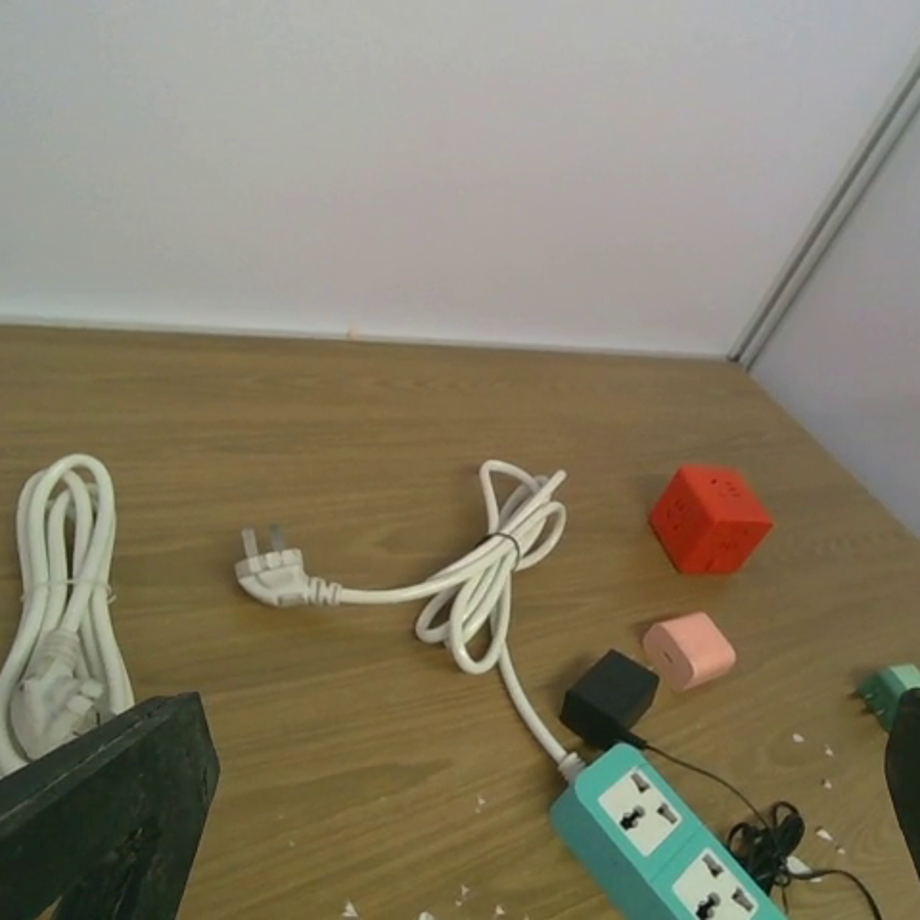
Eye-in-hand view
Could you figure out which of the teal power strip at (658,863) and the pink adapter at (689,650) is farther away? The pink adapter
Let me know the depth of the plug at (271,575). About 39.1 centimeters
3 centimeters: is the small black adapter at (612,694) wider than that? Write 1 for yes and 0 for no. 1
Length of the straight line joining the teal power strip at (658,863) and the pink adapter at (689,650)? About 14.4 centimeters
